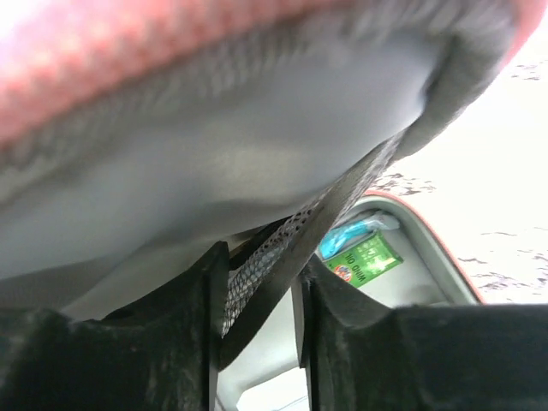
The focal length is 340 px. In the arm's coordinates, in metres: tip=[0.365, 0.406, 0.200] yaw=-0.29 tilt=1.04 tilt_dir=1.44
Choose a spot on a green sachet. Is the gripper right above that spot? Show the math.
Green sachet: at (372, 257)
Going straight down, the gripper lands at: (315, 251)
Offset right in the image ~ 0.051 m
Offset up in the image ~ -0.006 m
Image right, in the arm's axes = (cos(yaw), sin(yaw)) = (cos(-0.29), sin(-0.29)) = (0.958, -0.286)
Image up, in the arm's axes = (-sin(yaw), cos(yaw)) = (0.286, 0.958)
Move = offset right * image right + offset up * image up = 0.051 * (0.958, -0.286) + (-0.006) * (0.286, 0.958) = (0.047, -0.020) m
Target = tip + move = (0.365, 0.406) + (0.047, -0.020) = (0.412, 0.386) m
Distance to move = sqrt(0.047**2 + (-0.020)**2) = 0.051 m
Lined up (within 0.02 m)? 0.051 >= 0.02, so no
